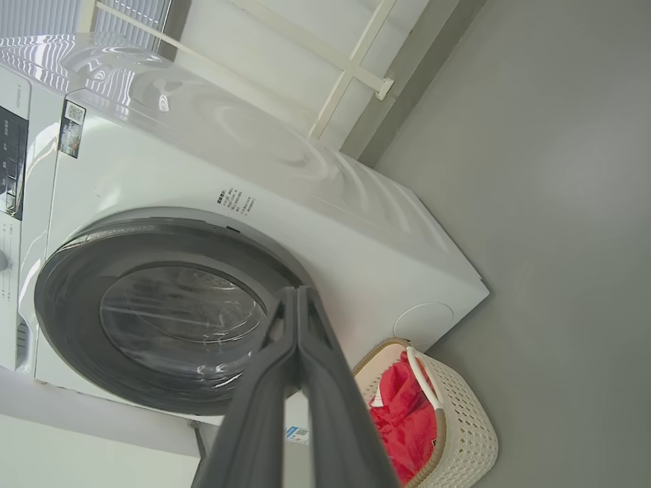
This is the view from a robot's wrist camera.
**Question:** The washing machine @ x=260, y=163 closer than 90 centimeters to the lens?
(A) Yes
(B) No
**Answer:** (A) Yes

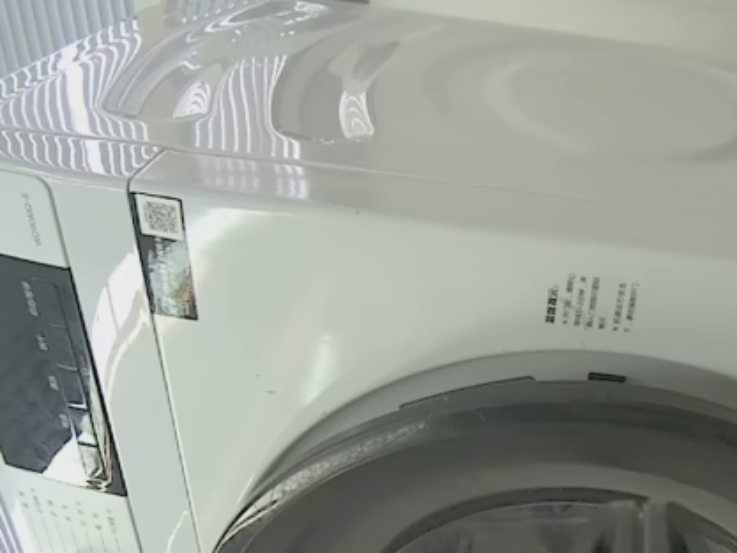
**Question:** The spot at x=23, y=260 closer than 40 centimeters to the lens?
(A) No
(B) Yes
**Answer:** (A) No

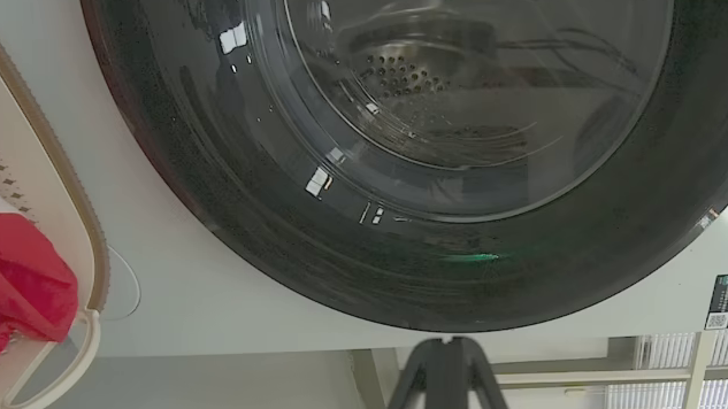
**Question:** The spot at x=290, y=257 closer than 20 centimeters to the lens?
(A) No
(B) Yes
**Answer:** (A) No

